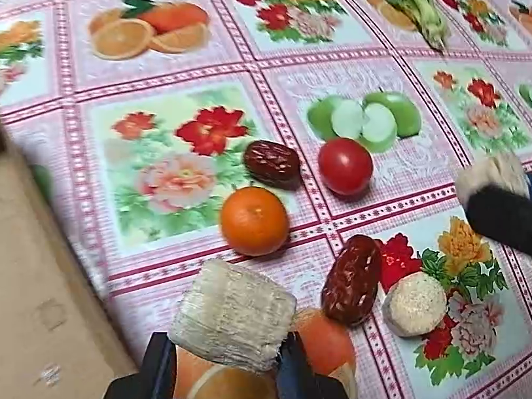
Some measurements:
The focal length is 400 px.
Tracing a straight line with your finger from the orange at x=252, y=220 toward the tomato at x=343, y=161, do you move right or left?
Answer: right
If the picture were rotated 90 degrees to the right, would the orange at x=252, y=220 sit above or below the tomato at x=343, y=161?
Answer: above
